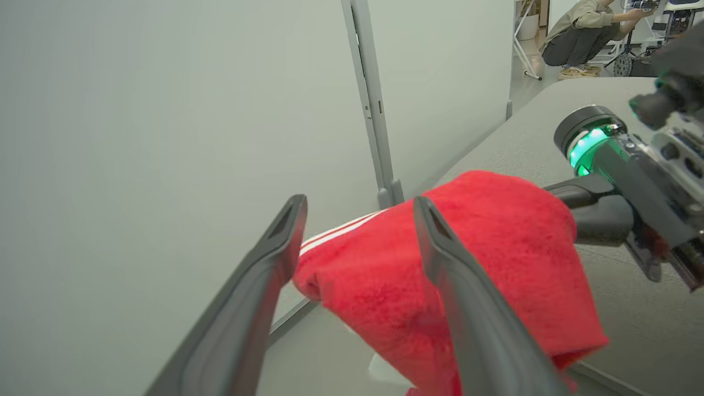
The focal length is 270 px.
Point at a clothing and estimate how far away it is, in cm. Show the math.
Pixel: (578, 44)
Endpoints: (580, 28), (582, 63)
Size in pixels = √((582 − 580)² + (63 − 28)²) = 35 px
Physical size ≈ 28.3 cm
Distance = focal length × physical size ÷ size in pixels = 270 × 28.3 ÷ 35 = 218.3 cm
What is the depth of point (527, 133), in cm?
70.3
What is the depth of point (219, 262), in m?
0.56
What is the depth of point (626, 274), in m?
0.36
